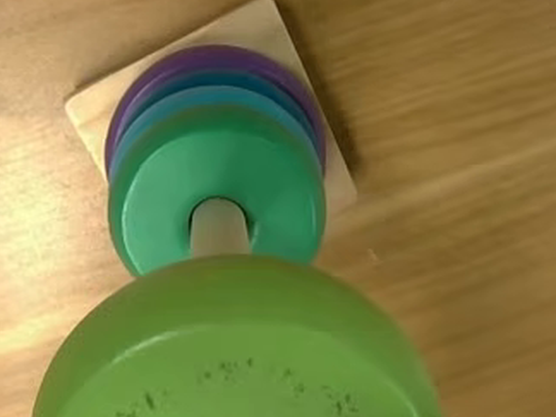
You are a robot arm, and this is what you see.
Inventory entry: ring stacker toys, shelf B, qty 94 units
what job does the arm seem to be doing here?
It seems to be stacking colored rings on a post, or taking them off.
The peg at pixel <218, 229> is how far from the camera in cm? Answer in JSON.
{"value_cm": 15.7}
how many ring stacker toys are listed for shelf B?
94 units
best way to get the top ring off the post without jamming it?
lift it straight up along the post
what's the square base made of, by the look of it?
light-colored wood
